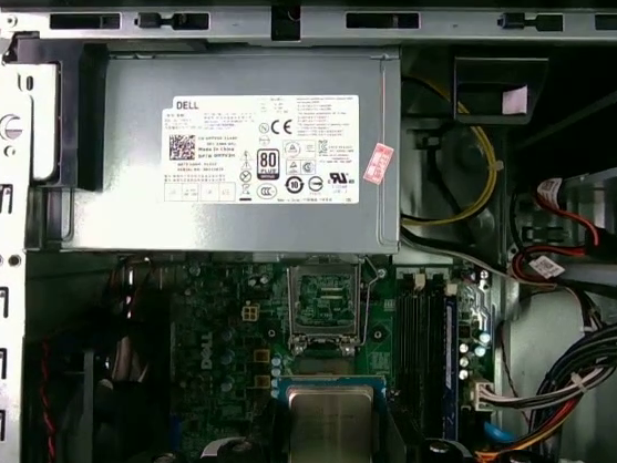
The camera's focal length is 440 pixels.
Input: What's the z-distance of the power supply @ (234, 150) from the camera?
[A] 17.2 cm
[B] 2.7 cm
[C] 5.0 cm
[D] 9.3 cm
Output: A
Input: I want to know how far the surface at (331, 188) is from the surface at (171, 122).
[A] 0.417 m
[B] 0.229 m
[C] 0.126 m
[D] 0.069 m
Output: D
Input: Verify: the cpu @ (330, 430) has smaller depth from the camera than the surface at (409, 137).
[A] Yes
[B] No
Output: A
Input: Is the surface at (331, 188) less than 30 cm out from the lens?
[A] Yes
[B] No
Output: A
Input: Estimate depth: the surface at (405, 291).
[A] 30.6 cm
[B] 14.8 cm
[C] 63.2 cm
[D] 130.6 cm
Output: A
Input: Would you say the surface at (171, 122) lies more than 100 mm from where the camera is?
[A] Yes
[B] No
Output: A
